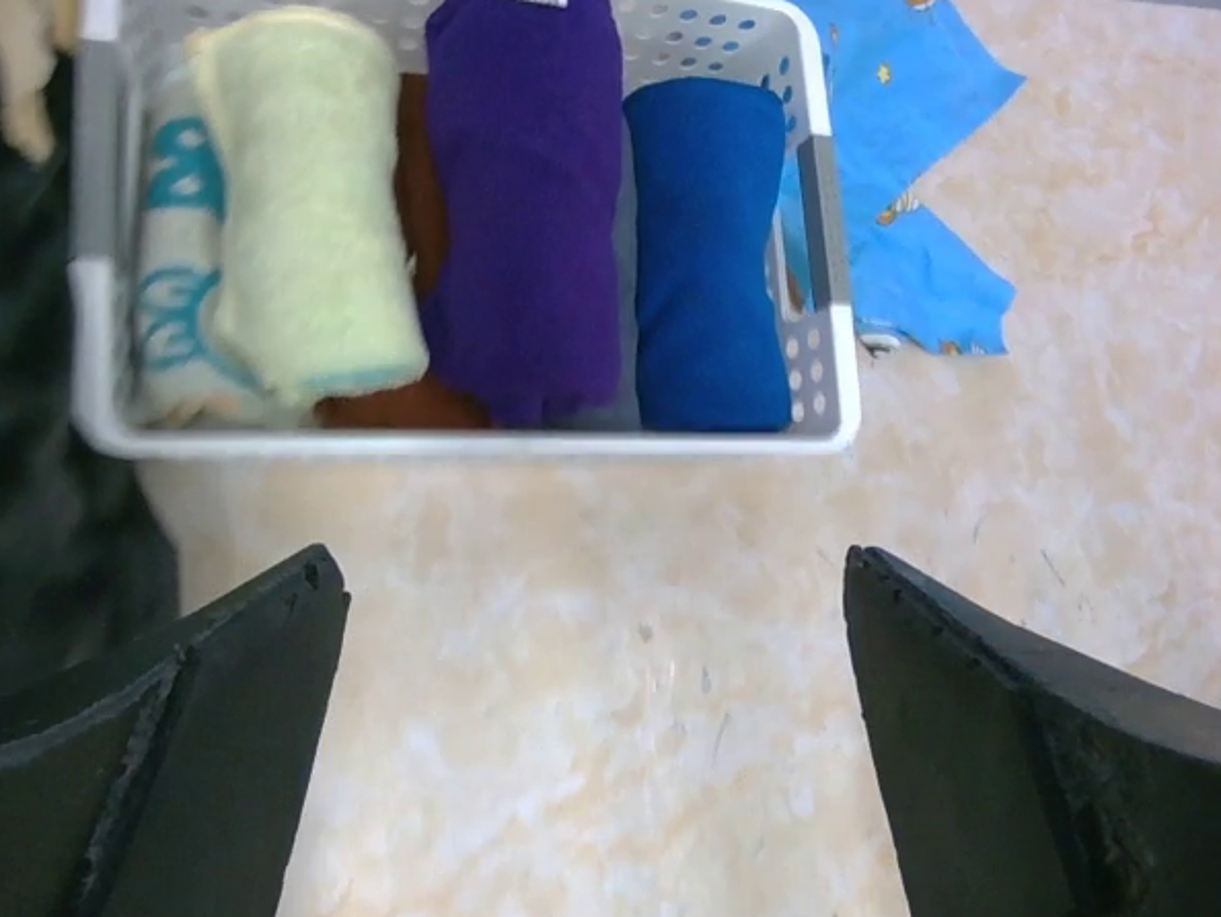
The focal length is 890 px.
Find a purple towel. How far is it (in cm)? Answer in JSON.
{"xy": [521, 315], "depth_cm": 31.3}
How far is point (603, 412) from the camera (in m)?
0.367
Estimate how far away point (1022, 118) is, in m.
0.559
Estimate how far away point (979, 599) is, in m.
0.482
